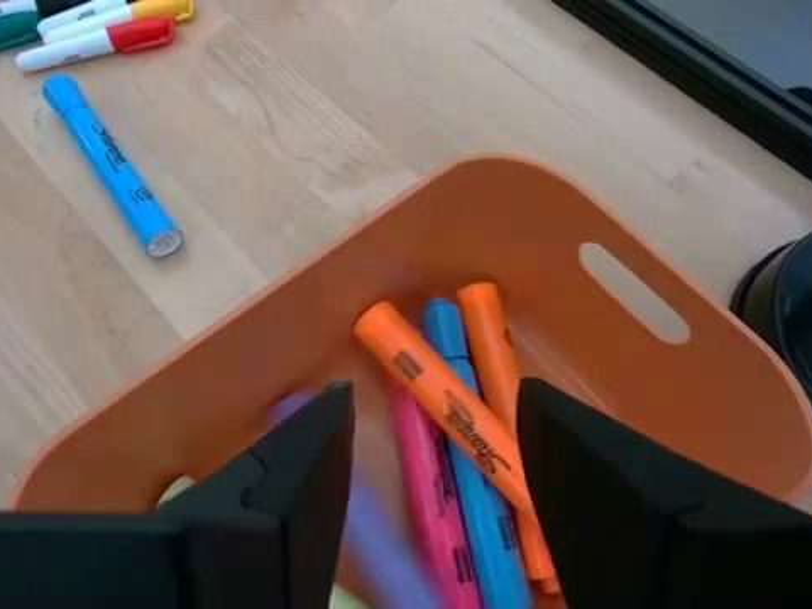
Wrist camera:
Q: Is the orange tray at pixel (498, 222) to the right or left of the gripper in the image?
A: right
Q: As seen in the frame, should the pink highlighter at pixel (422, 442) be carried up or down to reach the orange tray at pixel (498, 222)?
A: up
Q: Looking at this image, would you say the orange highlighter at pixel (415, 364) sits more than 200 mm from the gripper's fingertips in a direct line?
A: no
